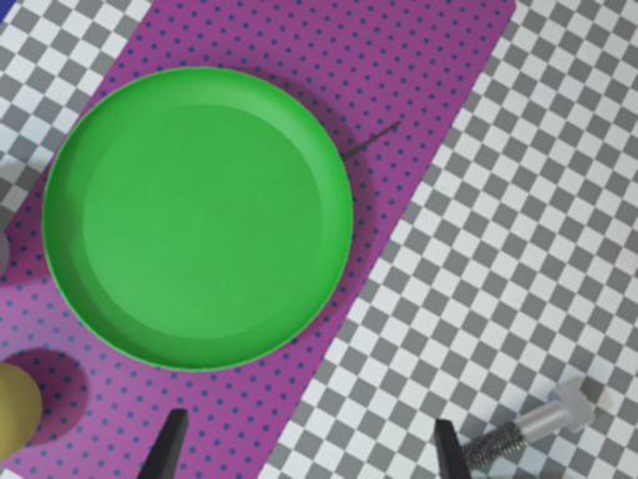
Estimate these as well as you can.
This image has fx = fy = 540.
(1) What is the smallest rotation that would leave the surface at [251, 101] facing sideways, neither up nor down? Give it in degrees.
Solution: 61
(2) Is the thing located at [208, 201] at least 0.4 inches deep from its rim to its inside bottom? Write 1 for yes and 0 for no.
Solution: 1
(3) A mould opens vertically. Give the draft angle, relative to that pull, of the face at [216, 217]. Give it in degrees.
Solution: 90
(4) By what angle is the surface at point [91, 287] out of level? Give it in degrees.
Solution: 27
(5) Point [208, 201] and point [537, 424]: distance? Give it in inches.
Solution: 11.6
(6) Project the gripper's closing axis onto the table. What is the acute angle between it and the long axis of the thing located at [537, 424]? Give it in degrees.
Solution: 26
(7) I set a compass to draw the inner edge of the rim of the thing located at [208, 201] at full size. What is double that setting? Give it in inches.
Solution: 8.6
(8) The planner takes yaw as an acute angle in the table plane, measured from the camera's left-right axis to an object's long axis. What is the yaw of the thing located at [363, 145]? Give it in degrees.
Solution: 33
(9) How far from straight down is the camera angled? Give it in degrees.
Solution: 7
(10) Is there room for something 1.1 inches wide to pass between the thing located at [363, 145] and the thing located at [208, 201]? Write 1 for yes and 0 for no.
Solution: 0
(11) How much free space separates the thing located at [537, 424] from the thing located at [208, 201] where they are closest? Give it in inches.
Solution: 5.6
